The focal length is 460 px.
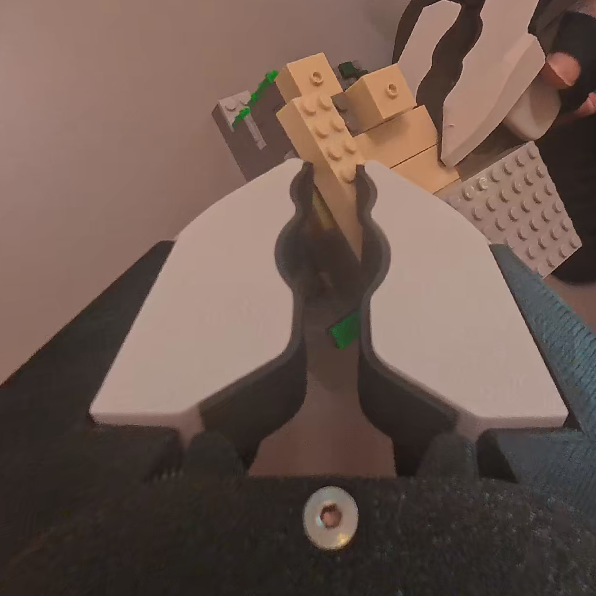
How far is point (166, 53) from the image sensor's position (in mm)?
214

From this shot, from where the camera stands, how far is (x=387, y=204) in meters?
0.103

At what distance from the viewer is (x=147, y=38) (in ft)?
0.691

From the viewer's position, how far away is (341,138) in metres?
0.143

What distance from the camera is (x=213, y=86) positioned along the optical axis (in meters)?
0.223

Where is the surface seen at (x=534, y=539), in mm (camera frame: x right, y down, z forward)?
(25, 24, 52)

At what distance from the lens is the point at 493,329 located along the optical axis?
0.076 meters

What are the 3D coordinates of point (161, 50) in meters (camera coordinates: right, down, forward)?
(-0.067, -0.123, 0.213)

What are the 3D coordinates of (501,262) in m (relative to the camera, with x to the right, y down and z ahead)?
(0.040, -0.008, 0.088)

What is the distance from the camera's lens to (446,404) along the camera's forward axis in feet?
0.223

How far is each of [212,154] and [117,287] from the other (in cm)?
15.3

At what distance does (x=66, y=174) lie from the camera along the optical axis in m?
0.201

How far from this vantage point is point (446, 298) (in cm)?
8.2
